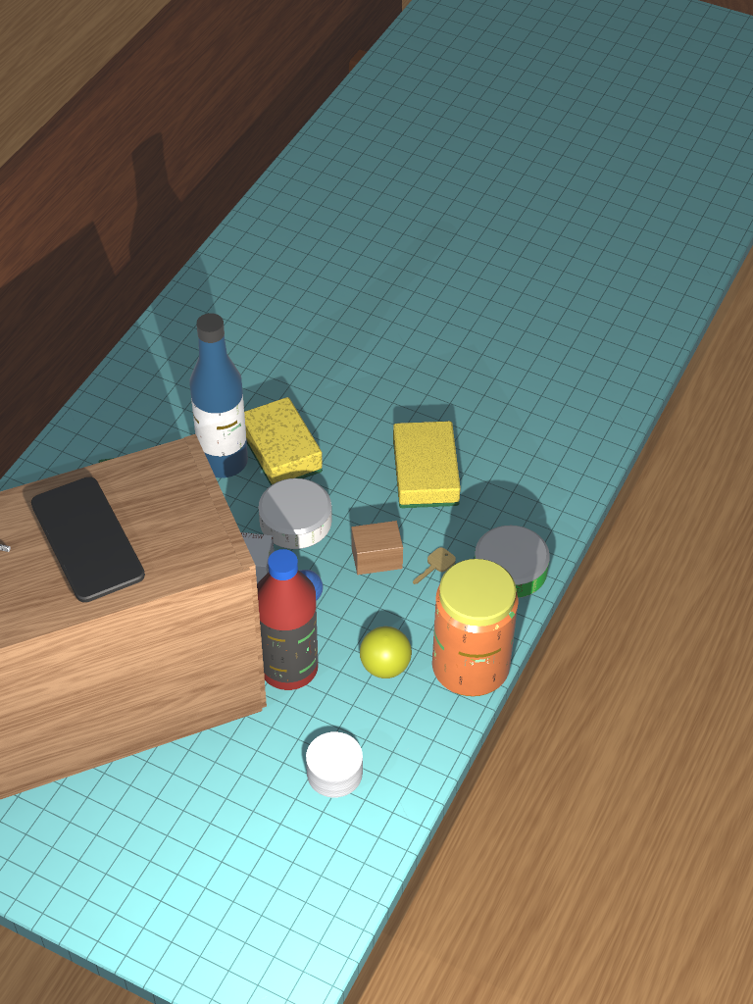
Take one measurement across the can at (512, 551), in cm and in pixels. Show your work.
Real size ≈ 8.8 cm
Opposite edges: (488, 530), (544, 581)
Apparent size = √((544 − 488)² + (581 − 530)²) = 76 px
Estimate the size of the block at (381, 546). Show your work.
Real size ≈ 5.8 cm
Opposite edges: (351, 551), (402, 544)
Apparent size = √((402 − 351)² + (551 − 544)²) = 51 px
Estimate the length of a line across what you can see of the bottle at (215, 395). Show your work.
Real size ≈ 5.8 cm
Opposite edges: (191, 397), (242, 393)
Apparent size = √((242 − 191)² + (397 − 393)²) = 51 px
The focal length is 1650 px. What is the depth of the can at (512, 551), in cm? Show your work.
Distance from the camera = focal length × real size / apparent size = 1650 × 8.8 / 76 = 191.1 cm
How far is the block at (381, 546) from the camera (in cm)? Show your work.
Distance from the camera = focal length × real size / apparent size = 1650 × 5.8 / 51 = 187.6 cm
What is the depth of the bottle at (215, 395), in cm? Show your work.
Distance from the camera = focal length × real size / apparent size = 1650 × 5.8 / 51 = 187.6 cm
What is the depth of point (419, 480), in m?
1.947
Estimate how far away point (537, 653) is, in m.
2.703
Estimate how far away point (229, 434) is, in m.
1.933
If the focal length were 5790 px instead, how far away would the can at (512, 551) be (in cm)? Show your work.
Distance from the camera = focal length × real size / apparent size = 5790 × 8.8 / 76 = 670.4 cm
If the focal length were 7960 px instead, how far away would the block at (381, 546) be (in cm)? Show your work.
Distance from the camera = focal length × real size / apparent size = 7960 × 5.8 / 51 = 905.3 cm
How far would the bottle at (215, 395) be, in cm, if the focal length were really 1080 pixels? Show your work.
Distance from the camera = focal length × real size / apparent size = 1080 × 5.8 / 51 = 122.8 cm
